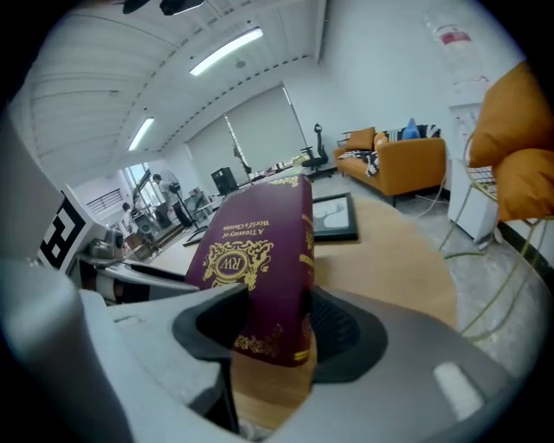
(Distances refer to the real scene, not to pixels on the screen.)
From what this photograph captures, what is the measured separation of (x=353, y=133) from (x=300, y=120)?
1253mm

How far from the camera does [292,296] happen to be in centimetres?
8.9

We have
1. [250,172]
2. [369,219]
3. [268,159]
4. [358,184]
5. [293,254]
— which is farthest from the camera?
[268,159]

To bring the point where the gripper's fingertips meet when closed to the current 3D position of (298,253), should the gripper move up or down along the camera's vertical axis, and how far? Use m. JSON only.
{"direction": "up", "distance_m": 0.029}

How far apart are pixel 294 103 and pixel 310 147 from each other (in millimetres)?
1212

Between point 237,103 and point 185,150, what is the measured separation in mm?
1919

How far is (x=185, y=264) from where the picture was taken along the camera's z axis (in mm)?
354

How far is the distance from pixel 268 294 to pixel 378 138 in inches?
78.91

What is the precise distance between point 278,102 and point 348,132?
1.687 meters

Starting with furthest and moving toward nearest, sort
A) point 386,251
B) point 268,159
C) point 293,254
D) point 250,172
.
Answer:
point 268,159
point 250,172
point 386,251
point 293,254

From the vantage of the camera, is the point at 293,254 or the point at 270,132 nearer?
the point at 293,254

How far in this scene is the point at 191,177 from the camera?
335.7 cm

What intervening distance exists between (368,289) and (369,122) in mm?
2485

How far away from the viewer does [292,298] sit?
0.290ft

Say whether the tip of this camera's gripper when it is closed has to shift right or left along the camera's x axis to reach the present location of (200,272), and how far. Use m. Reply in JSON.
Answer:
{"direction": "left", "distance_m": 0.090}

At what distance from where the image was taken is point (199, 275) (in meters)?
0.142

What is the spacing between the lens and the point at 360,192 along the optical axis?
1.339 meters

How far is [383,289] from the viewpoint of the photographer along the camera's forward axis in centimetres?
11.4

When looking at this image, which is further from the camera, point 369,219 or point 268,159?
point 268,159

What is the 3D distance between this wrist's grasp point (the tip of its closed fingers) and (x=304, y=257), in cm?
3.8

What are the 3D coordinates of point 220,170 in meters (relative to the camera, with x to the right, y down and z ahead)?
(-1.226, -1.140, 2.561)

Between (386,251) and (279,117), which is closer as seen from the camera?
(386,251)

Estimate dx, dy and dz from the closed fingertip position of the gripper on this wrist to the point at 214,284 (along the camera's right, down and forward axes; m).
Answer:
(-0.063, 0.014, 0.022)

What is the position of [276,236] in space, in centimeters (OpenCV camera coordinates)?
(-0.1, 1.4, 13.9)

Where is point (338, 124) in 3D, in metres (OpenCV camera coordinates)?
(1.237, -2.015, 2.152)

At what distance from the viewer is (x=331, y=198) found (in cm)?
33.5

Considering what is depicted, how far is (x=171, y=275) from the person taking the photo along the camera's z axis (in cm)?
13.3
